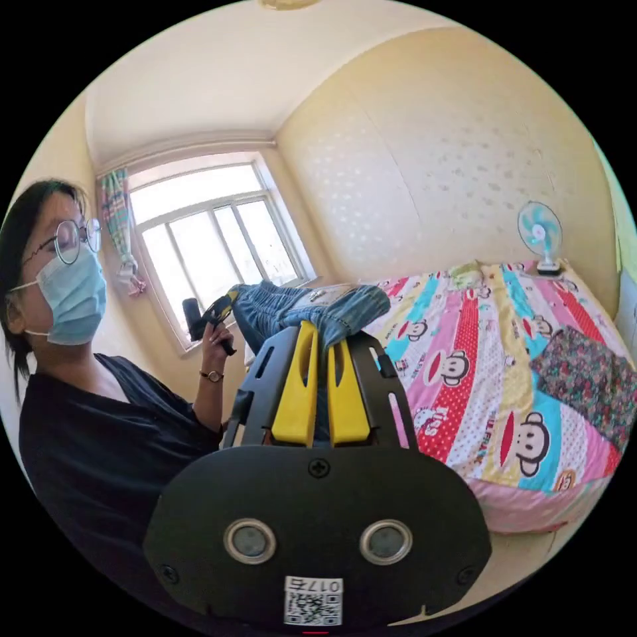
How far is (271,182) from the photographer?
2.048 m

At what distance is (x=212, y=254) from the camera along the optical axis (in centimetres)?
181.2

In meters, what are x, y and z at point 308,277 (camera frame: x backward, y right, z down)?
(-2.573, -0.148, -0.695)

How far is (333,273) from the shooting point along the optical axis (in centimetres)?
262.4

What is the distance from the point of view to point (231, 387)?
5.708 ft

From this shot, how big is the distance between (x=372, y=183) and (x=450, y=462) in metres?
2.245

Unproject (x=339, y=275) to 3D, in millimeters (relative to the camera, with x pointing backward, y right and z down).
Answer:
(-2596, 297, -723)

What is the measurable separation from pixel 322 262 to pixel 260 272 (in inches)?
34.05

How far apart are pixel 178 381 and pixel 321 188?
2.721 m

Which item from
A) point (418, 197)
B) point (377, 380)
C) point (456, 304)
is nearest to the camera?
point (377, 380)

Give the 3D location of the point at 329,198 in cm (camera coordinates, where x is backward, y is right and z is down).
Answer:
(-201.1, 13.5, -159.2)

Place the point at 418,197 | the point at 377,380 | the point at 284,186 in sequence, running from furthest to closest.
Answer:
the point at 284,186 → the point at 418,197 → the point at 377,380

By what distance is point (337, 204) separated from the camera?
1990mm

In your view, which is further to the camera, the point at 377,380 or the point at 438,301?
the point at 438,301

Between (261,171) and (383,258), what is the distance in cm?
210.2

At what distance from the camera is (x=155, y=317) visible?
1.320m

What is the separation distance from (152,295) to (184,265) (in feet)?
1.618

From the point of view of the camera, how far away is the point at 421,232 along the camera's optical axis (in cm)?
154.3

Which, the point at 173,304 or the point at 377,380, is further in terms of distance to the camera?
the point at 173,304

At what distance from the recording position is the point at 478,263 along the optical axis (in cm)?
121.0

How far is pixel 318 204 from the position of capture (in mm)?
2151

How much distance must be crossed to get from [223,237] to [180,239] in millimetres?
504

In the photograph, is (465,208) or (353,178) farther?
(353,178)
